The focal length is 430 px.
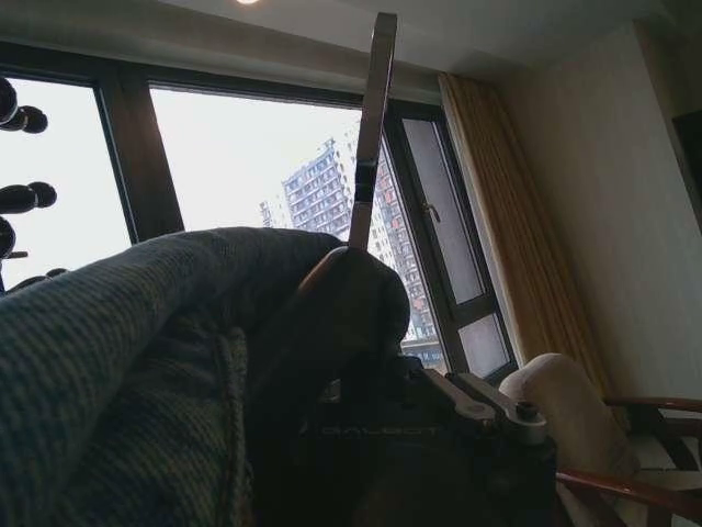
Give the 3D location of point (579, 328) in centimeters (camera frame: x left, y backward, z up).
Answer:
(-124.4, -225.2, -33.0)

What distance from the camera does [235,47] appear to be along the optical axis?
1.599 meters

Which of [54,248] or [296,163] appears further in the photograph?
[296,163]

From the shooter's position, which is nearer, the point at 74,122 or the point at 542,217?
the point at 74,122

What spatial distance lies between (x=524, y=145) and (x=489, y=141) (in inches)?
10.73

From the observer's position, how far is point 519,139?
93.54 inches

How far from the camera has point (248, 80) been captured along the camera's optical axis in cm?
176.2

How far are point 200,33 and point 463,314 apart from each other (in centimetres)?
173.1

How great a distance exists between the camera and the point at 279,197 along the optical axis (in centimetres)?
178.3

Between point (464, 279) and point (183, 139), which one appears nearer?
point (183, 139)

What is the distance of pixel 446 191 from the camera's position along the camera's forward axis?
7.854 feet

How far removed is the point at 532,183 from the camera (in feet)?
7.682

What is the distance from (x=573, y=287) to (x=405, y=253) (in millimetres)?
972

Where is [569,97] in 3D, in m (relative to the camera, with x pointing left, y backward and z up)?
(-1.126, -2.123, 0.850)

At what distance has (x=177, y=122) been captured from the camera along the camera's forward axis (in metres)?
1.593

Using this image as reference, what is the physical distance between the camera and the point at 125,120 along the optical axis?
145.6cm

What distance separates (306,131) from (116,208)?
0.887m

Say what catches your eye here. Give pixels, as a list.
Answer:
- denim (144, 374)
